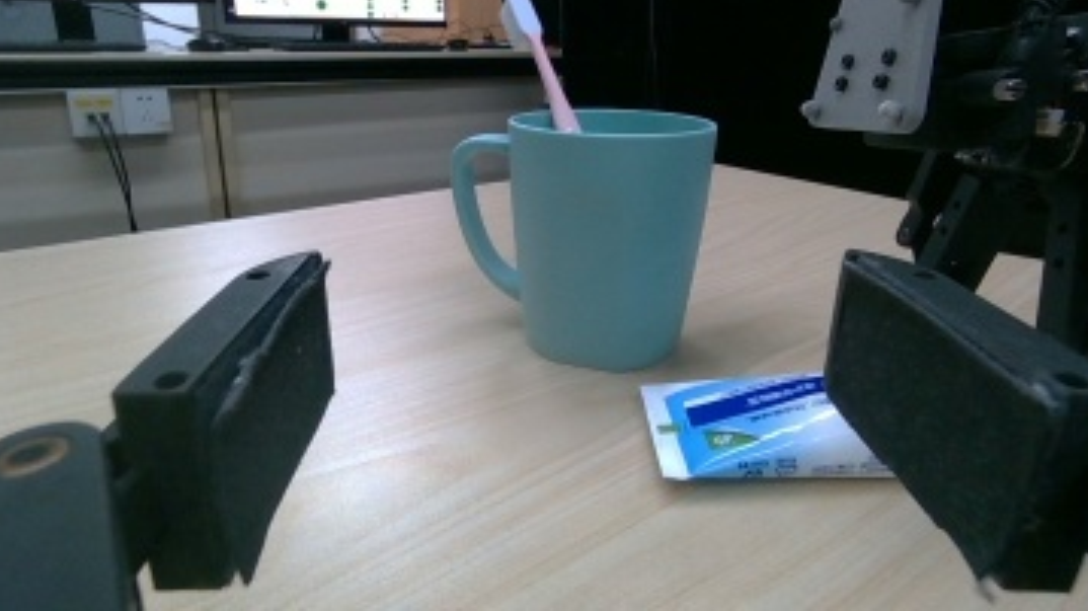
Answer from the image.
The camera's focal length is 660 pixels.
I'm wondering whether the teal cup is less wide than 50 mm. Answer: no
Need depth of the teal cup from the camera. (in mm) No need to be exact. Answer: 246 mm
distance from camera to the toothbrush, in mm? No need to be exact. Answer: 321 mm
